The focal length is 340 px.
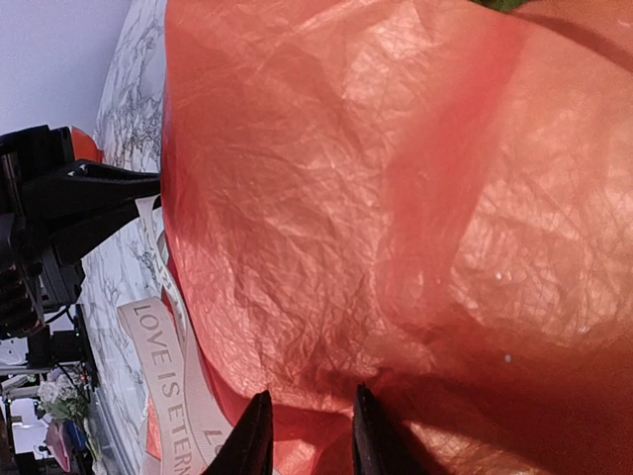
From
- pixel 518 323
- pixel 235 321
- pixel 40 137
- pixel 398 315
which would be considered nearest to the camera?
pixel 518 323

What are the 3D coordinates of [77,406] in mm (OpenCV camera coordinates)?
(-574, 427, 640)

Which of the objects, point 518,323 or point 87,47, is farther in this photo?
point 87,47

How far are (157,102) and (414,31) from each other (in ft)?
0.818

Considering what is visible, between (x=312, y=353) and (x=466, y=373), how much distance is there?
0.044 m

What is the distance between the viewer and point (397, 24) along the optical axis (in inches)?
3.11

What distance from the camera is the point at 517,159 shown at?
0.064m

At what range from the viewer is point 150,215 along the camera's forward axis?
24.7 cm

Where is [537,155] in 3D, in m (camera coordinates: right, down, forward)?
(0.050, -0.017, 0.062)

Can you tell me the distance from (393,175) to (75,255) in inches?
6.29

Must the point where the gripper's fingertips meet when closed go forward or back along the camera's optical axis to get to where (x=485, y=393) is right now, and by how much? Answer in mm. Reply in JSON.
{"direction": "back", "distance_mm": 30}

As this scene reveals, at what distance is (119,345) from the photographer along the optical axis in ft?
1.076

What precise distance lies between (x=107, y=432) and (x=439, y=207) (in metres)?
0.639

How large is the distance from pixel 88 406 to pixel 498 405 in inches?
32.65

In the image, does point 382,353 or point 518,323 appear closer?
point 518,323

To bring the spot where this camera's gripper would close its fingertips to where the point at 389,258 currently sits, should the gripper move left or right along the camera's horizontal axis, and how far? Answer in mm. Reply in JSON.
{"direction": "right", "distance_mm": 18}

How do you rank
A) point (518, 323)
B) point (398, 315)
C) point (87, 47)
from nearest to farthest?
point (518, 323)
point (398, 315)
point (87, 47)

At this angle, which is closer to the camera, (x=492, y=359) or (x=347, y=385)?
(x=492, y=359)

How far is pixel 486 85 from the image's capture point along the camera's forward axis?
6.8 cm

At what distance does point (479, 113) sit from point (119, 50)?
592 mm

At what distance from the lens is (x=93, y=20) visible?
485 mm

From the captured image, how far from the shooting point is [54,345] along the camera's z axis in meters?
0.485

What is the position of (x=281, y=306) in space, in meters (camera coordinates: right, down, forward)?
(-0.008, 0.021, 0.097)

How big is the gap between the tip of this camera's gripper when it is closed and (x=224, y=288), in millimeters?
47

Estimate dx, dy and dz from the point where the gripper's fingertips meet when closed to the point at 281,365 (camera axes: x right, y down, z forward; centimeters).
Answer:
(-0.9, -1.2, 0.5)

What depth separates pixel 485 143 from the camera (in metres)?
0.069

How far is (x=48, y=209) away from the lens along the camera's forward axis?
0.135 metres
